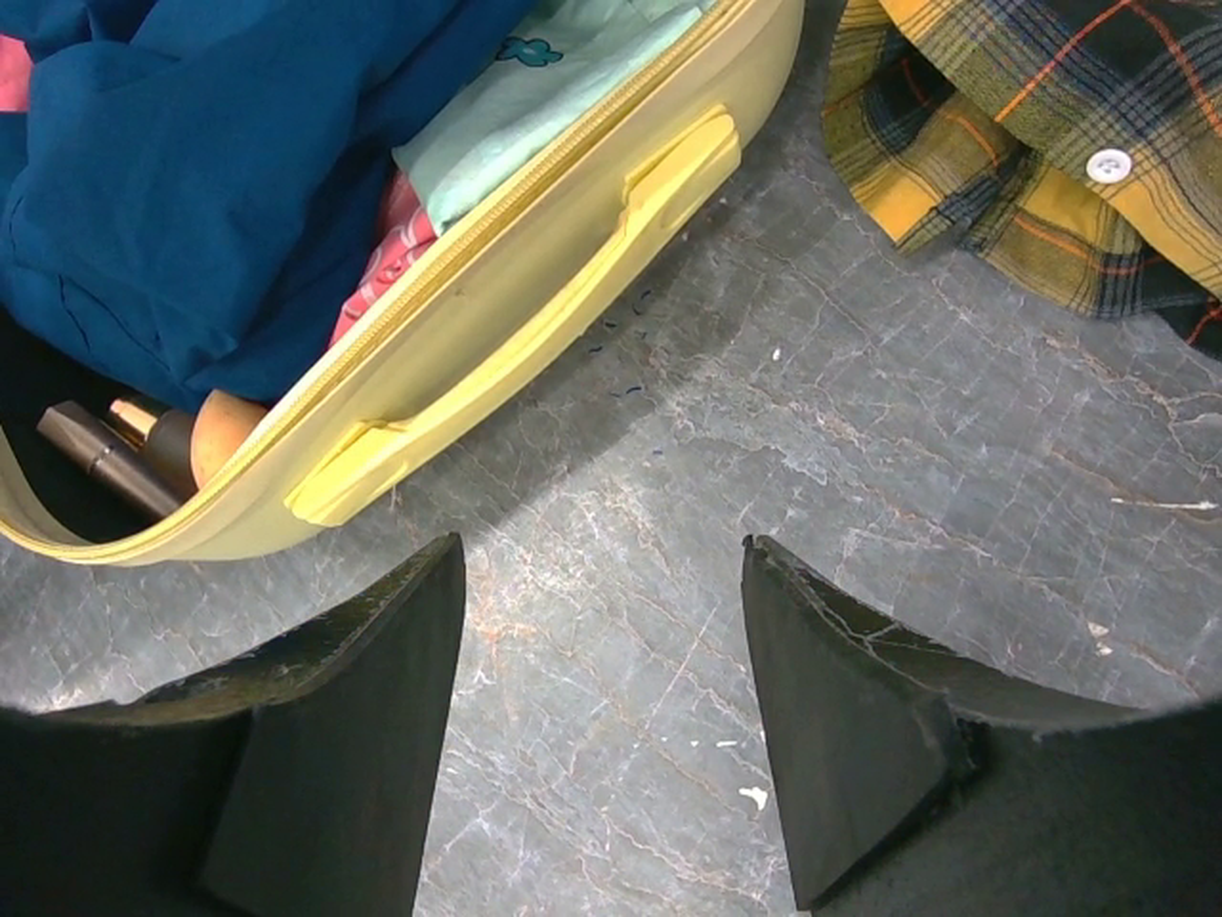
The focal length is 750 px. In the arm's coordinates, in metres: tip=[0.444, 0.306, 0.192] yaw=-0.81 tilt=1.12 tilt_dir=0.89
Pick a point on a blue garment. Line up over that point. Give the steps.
Blue garment: at (193, 195)
Where the gripper would land: (710, 586)
Error right in the image: about -0.135 m
Error up in the image: about 0.112 m
Image right, in the arm's axes = (cos(yaw), sin(yaw)) = (cos(-0.81), sin(-0.81)) = (0.689, -0.724)
Image up, in the arm's axes = (-sin(yaw), cos(yaw)) = (0.724, 0.689)
Move = error right * image right + error up * image up = -0.135 * (0.689, -0.724) + 0.112 * (0.724, 0.689) = (-0.012, 0.175) m
New position = tip + move = (0.444, 0.306) + (-0.012, 0.175) = (0.432, 0.481) m
Distance to move = sqrt((-0.012)^2 + 0.175^2) = 0.175 m
Lined up to begin with (within 0.02 m)? 0.175 >= 0.02, so no
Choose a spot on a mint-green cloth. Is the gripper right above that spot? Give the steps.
Mint-green cloth: at (575, 48)
Where the gripper would land: (710, 586)
Error right in the image: about -0.040 m
Error up in the image: about 0.213 m
Image right, in the arm's axes = (cos(yaw), sin(yaw)) = (cos(-0.81), sin(-0.81)) = (0.689, -0.724)
Image up, in the arm's axes = (-sin(yaw), cos(yaw)) = (0.724, 0.689)
Move = error right * image right + error up * image up = -0.040 * (0.689, -0.724) + 0.213 * (0.724, 0.689) = (0.127, 0.176) m
New position = tip + move = (0.444, 0.306) + (0.127, 0.176) = (0.571, 0.482) m
Distance to move = sqrt(0.127^2 + 0.176^2) = 0.217 m
Lined up (within 0.02 m)? 0.217 >= 0.02, so no
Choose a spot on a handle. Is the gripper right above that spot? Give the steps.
Handle: at (384, 449)
Where the gripper would land: (710, 586)
Error right in the image: about -0.109 m
Error up in the image: about 0.047 m
Image right, in the arm's axes = (cos(yaw), sin(yaw)) = (cos(-0.81), sin(-0.81)) = (0.689, -0.724)
Image up, in the arm's axes = (-sin(yaw), cos(yaw)) = (0.724, 0.689)
Move = error right * image right + error up * image up = -0.109 * (0.689, -0.724) + 0.047 * (0.724, 0.689) = (-0.041, 0.111) m
New position = tip + move = (0.444, 0.306) + (-0.041, 0.111) = (0.403, 0.417) m
Distance to move = sqrt((-0.041)^2 + 0.111^2) = 0.118 m
Lined up (within 0.02 m)? 0.118 >= 0.02, so no
